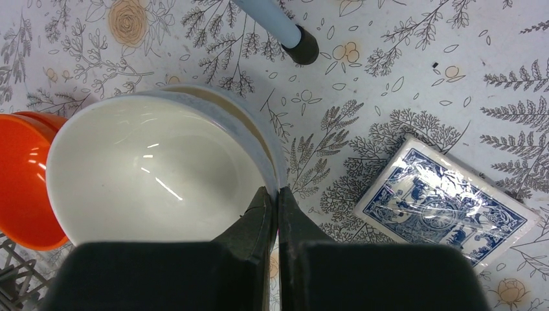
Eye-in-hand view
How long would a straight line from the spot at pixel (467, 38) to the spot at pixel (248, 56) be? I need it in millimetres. Looks like 144 millimetres.
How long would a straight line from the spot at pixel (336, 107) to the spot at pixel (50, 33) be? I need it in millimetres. Looks like 273 millimetres.
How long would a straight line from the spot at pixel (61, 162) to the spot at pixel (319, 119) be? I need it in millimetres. Looks like 158 millimetres.
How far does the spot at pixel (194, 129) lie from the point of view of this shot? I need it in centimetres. The camera is 16.2 centimetres from the spot at pixel (194, 129).
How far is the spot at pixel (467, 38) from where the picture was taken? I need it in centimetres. 16.9 centimetres.
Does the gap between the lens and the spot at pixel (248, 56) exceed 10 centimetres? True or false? true
